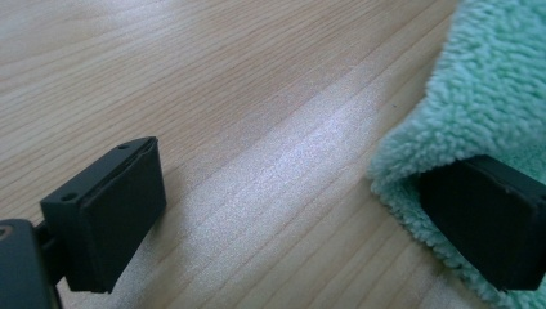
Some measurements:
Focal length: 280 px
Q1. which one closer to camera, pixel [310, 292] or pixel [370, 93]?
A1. pixel [310, 292]

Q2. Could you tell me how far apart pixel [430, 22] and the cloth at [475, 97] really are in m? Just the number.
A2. 0.080

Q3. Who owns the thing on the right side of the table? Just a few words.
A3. Can't tell from the photo.

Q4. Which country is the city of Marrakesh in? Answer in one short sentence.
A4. Marrakesh is in Morocco.

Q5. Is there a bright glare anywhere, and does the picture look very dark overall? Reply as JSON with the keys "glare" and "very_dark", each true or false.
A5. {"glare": true, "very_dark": false}

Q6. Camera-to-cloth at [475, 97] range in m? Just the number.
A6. 0.078

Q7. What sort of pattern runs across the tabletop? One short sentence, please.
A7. It has a streaky wood-grain pattern.

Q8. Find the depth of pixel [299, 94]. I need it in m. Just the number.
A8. 0.117

